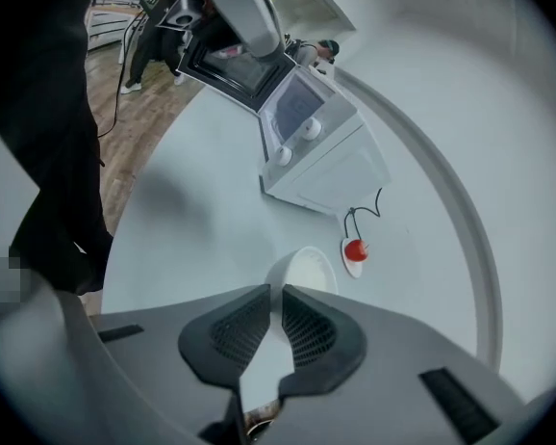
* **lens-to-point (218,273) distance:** 20.4 cm
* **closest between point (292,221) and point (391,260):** point (292,221)
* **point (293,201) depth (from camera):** 37.6 cm
